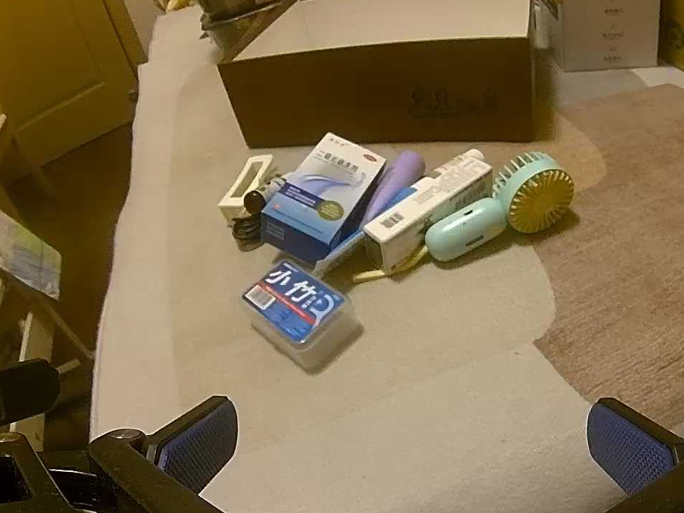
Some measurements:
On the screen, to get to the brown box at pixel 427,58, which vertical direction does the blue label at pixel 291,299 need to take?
up
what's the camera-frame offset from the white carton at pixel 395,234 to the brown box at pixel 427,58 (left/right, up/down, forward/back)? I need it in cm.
right by 2.8, up by 17.8, forward by 7.8
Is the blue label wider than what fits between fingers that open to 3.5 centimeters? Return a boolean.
true
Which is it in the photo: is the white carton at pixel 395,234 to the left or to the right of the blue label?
right
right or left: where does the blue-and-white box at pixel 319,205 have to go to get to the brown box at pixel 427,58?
right
